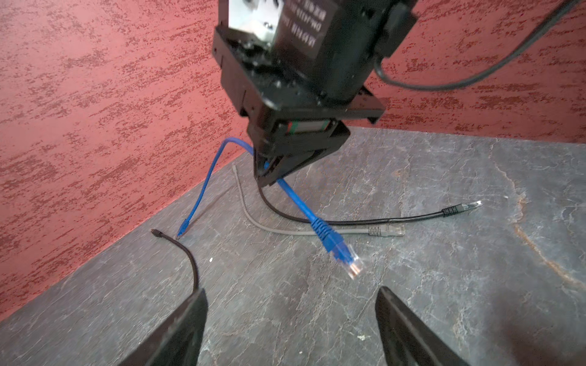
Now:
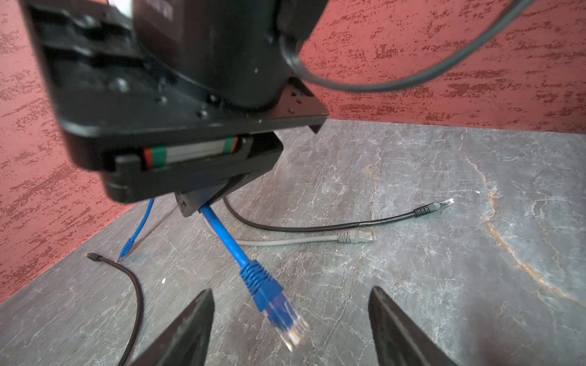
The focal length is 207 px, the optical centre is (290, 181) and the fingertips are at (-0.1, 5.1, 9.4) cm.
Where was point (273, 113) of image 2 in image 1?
[352, 106]
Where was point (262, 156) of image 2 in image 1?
[337, 137]
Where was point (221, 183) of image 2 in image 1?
[309, 154]
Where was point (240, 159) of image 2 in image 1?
[326, 137]
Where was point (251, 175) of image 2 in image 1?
[326, 151]
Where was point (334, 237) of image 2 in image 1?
[366, 230]
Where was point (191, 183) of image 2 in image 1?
[297, 149]
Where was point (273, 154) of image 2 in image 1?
[343, 137]
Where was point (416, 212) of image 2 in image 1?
[444, 211]
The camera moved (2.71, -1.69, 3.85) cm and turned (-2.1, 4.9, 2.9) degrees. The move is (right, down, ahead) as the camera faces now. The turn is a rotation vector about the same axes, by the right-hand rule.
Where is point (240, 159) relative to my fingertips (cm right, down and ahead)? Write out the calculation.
Same point in image 1: (326, 137)
Lens distortion: small
Corrected for the turn = (326, 137) rotated by (2.1, -4.9, -2.9) degrees = (306, 128)
Disparity in x = 306 - 240 = 66 px
Pixels from centre = 306 - 290 = 16 px
Depth = (focal length * move right - pixels from centre * move ahead) / disparity = (207 * 2.71 - 16 * 3.85) / 66 = (560.97 - 61.6) / 66 = 499.37 / 66 = 7.6 cm
Right of the camera = (x - centre x) * depth / focal length = (240 - 290) * 7.6 / 207 = -1.8 cm
Down from the camera = (y - centre y) * depth / focal length = (159 - 181) * 7.6 / 207 = -0.8 cm
From the fingertips = (right, down, depth) - fingertips = (-1.8, -0.8, 7.6) - (-0.1, 5.1, 9.4) = (-1.7, -5.9, -1.8) cm
If I closed now, would that point be between the fingertips? no
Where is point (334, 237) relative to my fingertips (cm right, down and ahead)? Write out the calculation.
Same point in image 1: (366, 230)
Lens distortion: small
Corrected for the turn = (366, 230) rotated by (2.1, -4.9, -2.9) degrees = (348, 218)
Disparity in y = 218 - 237 = -19 px
Pixels from centre = 218 - 181 = 37 px
Depth = (focal length * move down - pixels from centre * move ahead) / disparity = (207 * (-1.69) - 37 * 3.85) / (-19) = (-349.83 - 142.45) / (-19) = -492.28 / (-19) = 25.9 cm
Right of the camera ~ 5.5 cm
Down from the camera ~ 6.6 cm
From the fingertips = (right, down, depth) - fingertips = (5.5, 6.6, 25.9) - (-0.1, 5.1, 9.4) = (5.6, 1.5, 16.5) cm
If I closed now, would that point be between the fingertips? no
